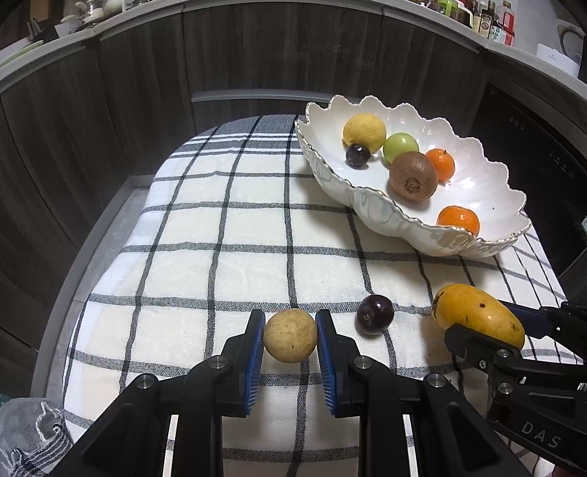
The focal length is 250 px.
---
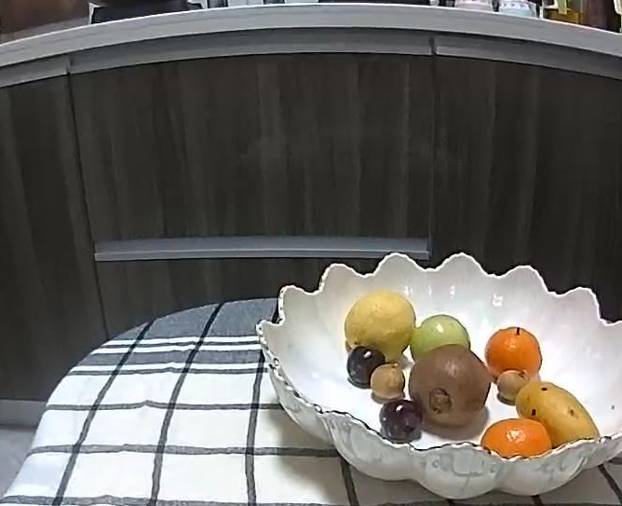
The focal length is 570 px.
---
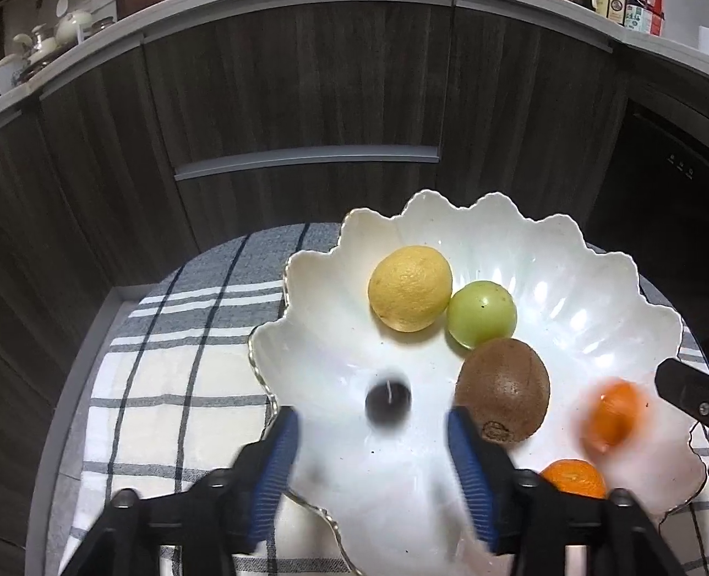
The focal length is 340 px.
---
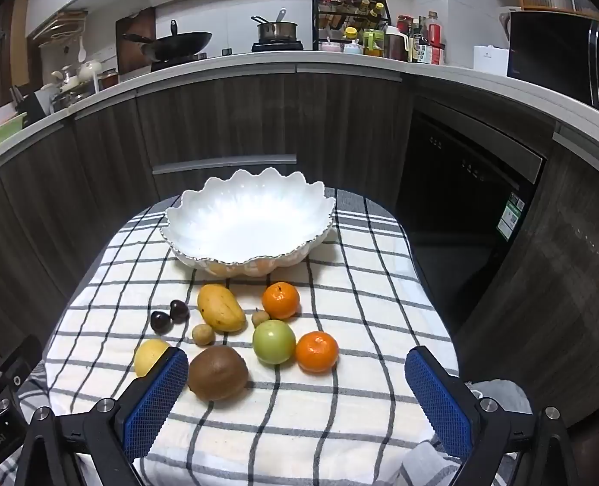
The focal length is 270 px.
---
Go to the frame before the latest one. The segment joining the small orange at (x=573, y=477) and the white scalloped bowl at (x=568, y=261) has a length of 0.178 meters.
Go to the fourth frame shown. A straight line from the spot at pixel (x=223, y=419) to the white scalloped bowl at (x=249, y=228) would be 0.329 meters long.
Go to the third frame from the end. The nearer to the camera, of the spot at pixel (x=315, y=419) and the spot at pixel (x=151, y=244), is the spot at pixel (x=315, y=419).
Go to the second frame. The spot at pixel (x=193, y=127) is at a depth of 0.908 meters.
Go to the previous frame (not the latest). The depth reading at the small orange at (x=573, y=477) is 0.122 meters.
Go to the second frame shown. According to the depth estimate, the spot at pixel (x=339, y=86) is 0.884 meters from the camera.
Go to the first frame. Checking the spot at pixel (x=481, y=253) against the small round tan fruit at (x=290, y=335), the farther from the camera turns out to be the spot at pixel (x=481, y=253).
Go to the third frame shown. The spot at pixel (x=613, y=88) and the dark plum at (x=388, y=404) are 0.804 meters apart.
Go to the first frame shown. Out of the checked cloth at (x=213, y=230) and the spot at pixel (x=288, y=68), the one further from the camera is the spot at pixel (x=288, y=68).
